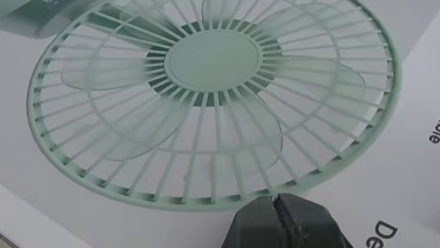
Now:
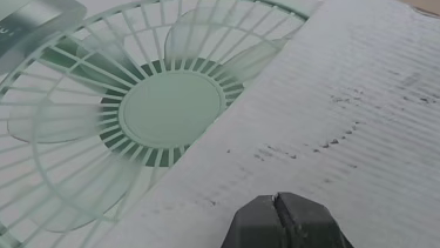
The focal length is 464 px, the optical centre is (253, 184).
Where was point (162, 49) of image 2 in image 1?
[199, 13]
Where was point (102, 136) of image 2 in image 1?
[151, 83]
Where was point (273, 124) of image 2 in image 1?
[309, 71]
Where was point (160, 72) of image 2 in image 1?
[199, 31]
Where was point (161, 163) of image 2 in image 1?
[207, 104]
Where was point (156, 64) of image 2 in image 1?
[195, 24]
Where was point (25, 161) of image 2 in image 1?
[81, 105]
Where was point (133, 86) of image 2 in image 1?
[175, 42]
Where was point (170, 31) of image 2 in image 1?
out of view
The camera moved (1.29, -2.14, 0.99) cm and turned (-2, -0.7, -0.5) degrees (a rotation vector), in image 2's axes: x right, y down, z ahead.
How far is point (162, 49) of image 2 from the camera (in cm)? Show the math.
Same point in image 1: (199, 13)
Lens distortion: small
Corrected for the turn = (199, 13) rotated by (2, 0.7, 0.5) degrees = (206, -6)
Disparity in y = -6 - 49 = -55 px
Pixels from centre = -6 - 184 = -190 px
Depth = (focal length × move down - pixels from centre × move ahead) / disparity = (464 × (-2.14) - (-190) × 0.99) / (-55) = (-992.96 - (-188.1)) / (-55) = -804.86 / (-55) = 14.6 cm
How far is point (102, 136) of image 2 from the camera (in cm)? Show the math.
Same point in image 1: (151, 83)
Lens distortion: small
Corrected for the turn = (151, 83) rotated by (2, 0.7, 0.5) degrees = (157, 65)
Disparity in y = 65 - 136 = -71 px
Pixels from centre = 65 - 184 = -119 px
Depth = (focal length × move down - pixels from centre × move ahead) / disparity = (464 × (-2.14) - (-119) × 0.99) / (-71) = (-992.96 - (-117.81)) / (-71) = -875.15 / (-71) = 12.3 cm
